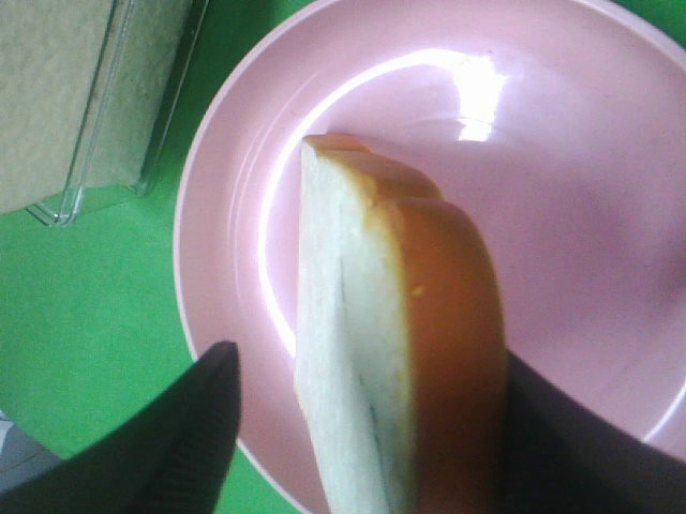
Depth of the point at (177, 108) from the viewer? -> Roughly 251 millimetres
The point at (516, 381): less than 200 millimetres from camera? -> Yes
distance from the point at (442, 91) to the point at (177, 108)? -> Roughly 131 millimetres
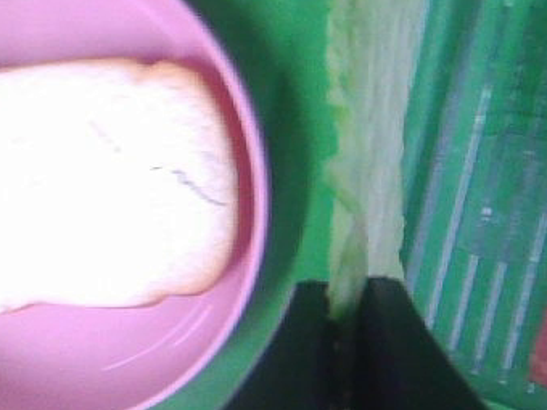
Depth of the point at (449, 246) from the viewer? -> Roughly 316 millimetres
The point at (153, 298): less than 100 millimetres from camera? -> No
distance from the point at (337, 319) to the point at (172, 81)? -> Roughly 219 millimetres
